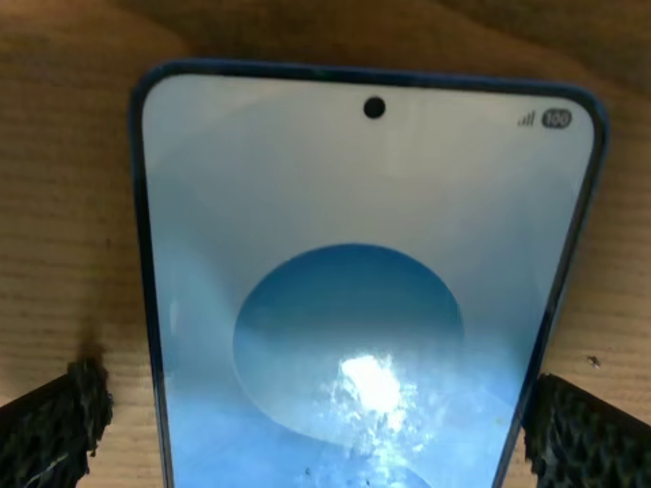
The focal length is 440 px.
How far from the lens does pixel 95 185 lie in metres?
0.078

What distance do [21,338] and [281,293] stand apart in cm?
5.6

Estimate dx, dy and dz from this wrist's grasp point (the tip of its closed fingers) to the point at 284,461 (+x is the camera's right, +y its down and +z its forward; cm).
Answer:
(-0.6, 1.3, 0.0)

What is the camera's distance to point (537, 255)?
0.080 meters

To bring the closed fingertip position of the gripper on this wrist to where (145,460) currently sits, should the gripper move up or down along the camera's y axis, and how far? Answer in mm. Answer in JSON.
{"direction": "down", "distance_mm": 17}

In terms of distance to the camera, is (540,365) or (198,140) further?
(540,365)

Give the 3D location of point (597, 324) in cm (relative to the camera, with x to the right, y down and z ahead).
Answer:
(5.8, 1.7, 9.5)

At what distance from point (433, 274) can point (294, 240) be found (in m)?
0.026

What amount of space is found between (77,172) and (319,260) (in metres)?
0.046

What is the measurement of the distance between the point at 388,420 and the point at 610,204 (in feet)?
0.201

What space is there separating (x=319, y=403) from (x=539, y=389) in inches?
1.83

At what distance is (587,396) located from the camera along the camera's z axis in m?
0.083

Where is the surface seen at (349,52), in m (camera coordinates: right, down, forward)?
(0.004, -0.031, 0.072)

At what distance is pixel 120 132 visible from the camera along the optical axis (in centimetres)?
7.5

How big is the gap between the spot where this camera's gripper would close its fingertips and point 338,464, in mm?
16

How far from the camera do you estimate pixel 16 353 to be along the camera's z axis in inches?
3.52

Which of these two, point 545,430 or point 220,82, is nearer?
point 220,82

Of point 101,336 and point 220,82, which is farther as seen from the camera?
point 101,336

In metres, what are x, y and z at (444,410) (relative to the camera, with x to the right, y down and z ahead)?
(0.025, 0.035, 0.092)

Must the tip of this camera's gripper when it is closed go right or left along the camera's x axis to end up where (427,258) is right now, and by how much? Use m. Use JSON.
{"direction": "right", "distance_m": 0.022}

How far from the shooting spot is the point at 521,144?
0.071 m

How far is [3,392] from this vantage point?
0.093 metres

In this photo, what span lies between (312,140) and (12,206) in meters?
0.056

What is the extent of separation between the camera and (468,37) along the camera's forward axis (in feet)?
0.237

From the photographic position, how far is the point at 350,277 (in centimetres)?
7.9
